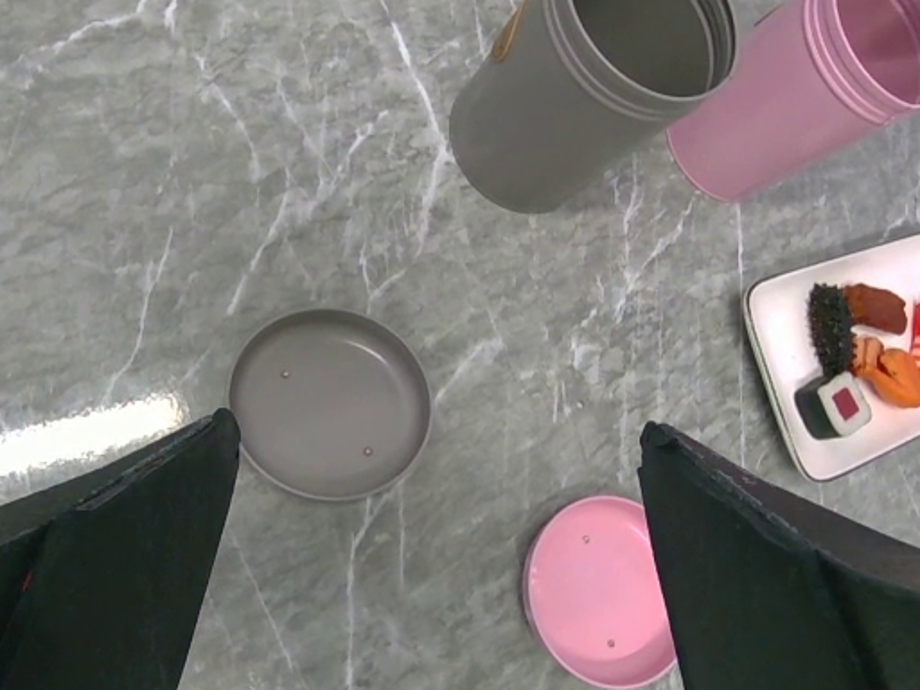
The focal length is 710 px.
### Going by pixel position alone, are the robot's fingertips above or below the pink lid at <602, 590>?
above

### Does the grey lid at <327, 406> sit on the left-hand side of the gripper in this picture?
yes

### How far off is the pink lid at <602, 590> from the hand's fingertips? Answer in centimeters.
roughly 33.7 centimeters

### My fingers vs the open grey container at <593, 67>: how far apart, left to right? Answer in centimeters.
right by 6.5 centimeters

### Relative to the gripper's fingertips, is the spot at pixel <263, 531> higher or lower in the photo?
lower

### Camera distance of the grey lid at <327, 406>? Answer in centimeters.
roughly 40.4 centimeters

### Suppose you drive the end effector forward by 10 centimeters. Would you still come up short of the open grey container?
yes

